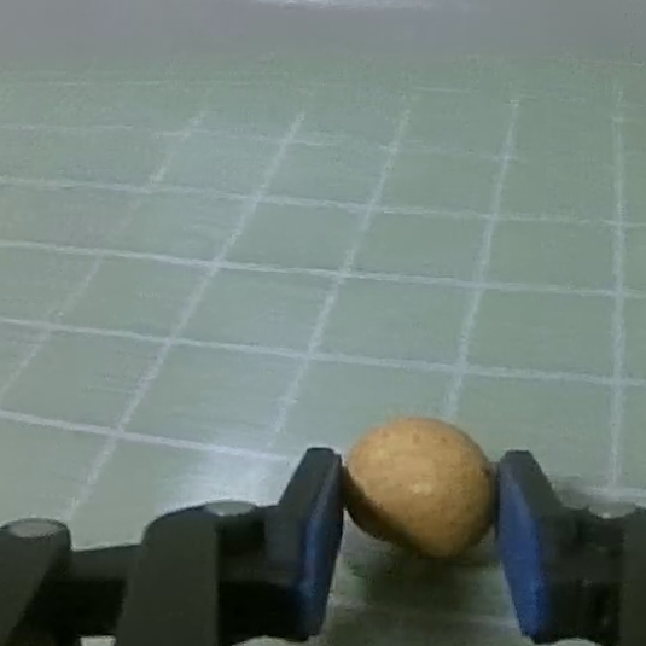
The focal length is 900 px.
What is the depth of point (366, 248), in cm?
26.0
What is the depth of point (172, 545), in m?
0.090
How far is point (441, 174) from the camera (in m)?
0.294
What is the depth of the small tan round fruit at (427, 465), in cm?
14.0
